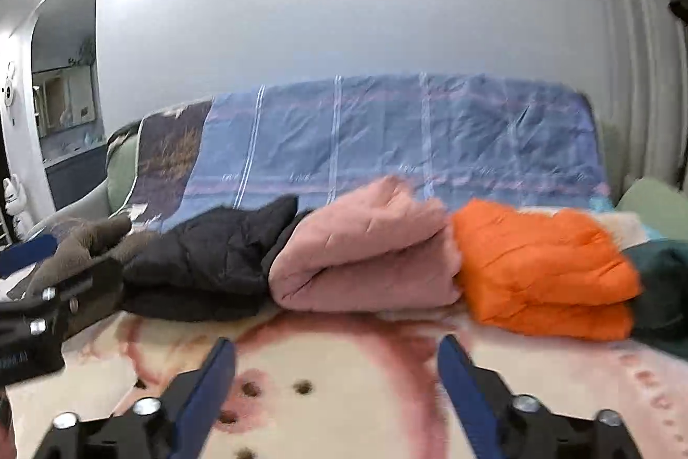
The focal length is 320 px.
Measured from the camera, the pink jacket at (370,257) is 16.1 in away.
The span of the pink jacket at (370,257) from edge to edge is 8.7 in.
